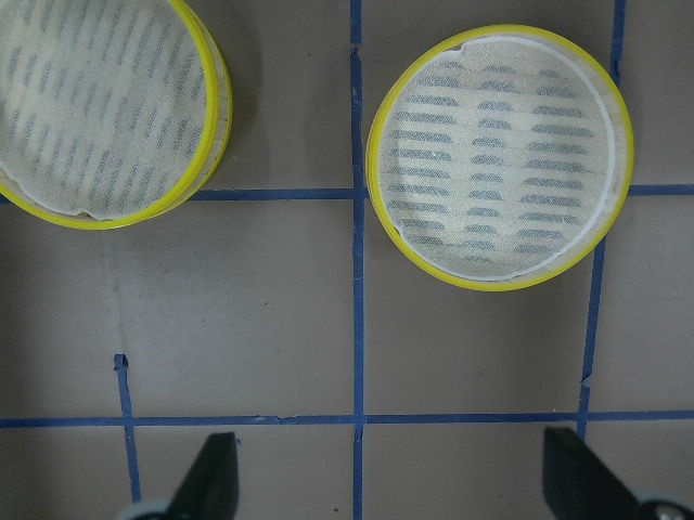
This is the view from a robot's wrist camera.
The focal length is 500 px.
farther from viewpoint the spot at (627, 125) vs the spot at (80, 336): The spot at (80, 336)
the spot at (100, 262) depth (from camera): 499 mm
estimated 3D distance, the spot at (100, 262) to the spot at (80, 336): 82 mm
the spot at (672, 43) range from camera: 455 mm
distance camera to the spot at (350, 414): 532 mm
the spot at (308, 94) camera range: 466 mm
camera range to the spot at (434, 171): 453 mm
